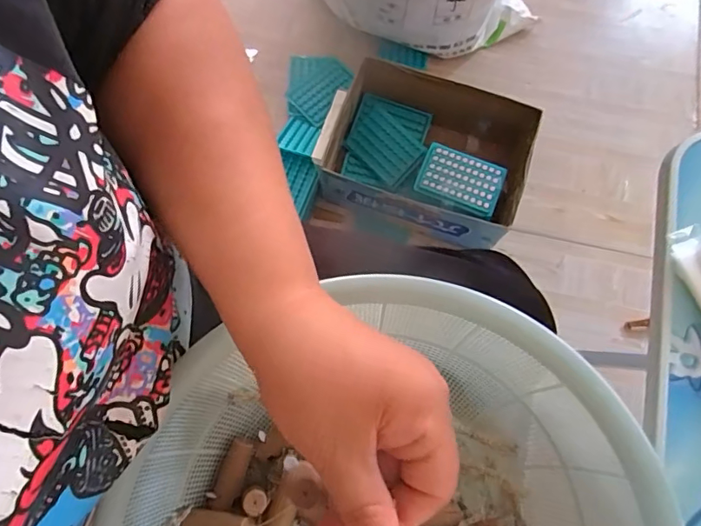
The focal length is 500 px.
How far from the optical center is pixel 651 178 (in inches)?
36.97

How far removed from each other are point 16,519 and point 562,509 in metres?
0.328

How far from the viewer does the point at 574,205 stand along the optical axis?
935 mm

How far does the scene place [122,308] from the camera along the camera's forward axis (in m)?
0.211

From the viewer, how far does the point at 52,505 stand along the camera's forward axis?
0.713 feet

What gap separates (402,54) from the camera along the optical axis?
1.006 metres

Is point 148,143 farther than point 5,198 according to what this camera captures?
Yes

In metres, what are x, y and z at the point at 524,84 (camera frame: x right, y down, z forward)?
(0.346, -0.355, 0.995)

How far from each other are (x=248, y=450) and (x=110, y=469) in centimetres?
13.9

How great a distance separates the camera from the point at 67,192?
0.566 feet

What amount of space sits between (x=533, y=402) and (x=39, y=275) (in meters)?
0.306

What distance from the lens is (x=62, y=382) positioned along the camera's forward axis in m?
0.184

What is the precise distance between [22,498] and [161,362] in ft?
0.281

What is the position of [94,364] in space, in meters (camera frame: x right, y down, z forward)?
(-0.104, 0.041, 0.199)

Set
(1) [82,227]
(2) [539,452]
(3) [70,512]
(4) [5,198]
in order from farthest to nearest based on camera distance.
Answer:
(2) [539,452] → (3) [70,512] → (1) [82,227] → (4) [5,198]

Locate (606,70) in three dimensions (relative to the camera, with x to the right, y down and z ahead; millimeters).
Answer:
(538, -403, 1052)

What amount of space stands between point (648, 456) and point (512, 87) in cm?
85.7

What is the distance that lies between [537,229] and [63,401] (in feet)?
2.856

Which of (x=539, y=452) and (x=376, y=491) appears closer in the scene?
(x=376, y=491)

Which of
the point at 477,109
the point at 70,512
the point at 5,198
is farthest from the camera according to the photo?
the point at 477,109

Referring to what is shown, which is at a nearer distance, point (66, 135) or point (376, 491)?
point (66, 135)

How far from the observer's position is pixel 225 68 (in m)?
0.251

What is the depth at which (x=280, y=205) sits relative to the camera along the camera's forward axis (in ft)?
0.787
